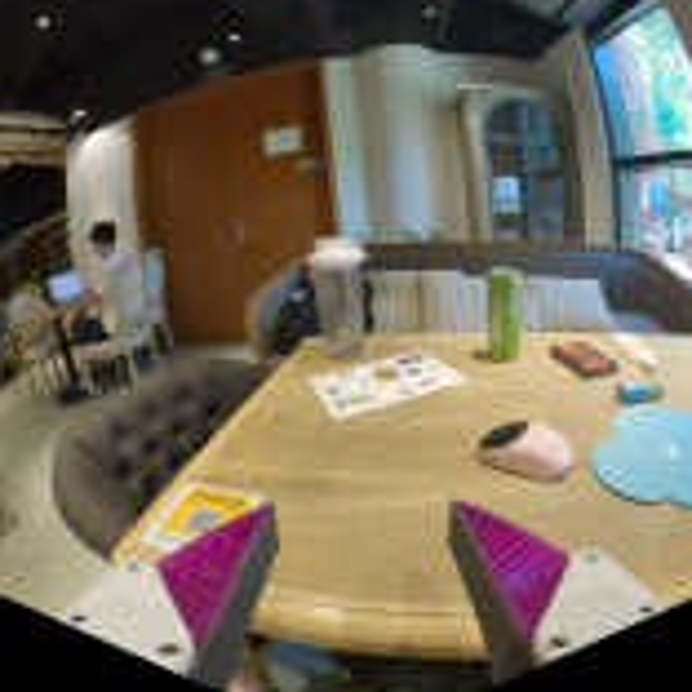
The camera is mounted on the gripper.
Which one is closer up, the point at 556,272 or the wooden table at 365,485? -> The wooden table at 365,485.
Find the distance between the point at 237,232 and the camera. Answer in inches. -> ~126.0 in.
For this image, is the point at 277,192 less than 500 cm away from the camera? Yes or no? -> Yes.
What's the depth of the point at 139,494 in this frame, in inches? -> ~26.6 in.
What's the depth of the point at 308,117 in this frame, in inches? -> ~112.8 in.
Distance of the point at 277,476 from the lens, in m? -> ~0.404 m.
